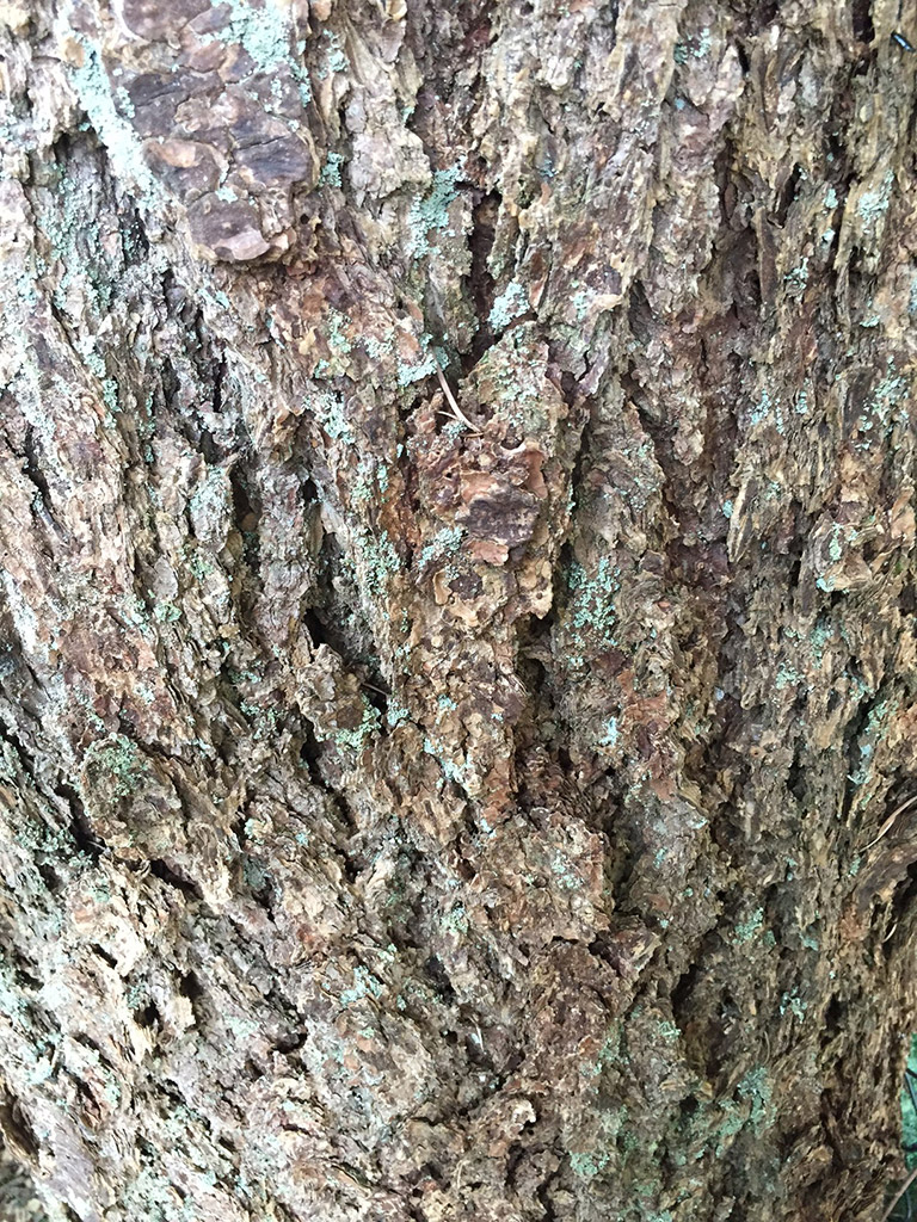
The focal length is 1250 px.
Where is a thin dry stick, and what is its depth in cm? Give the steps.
Pixel: (451, 397)
Edge pixels: (434, 353), (472, 431)
Size in pixels = sqrt((472 - 434)**2 + (431 - 353)**2) = 87 px
Physical size ~ 2.8 cm
Distance = focal length * physical size / size in pixels = 1250 * 2.8 / 87 = 40.2 cm
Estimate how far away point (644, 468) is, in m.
0.410
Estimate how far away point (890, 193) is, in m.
0.385
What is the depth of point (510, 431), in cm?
39.6
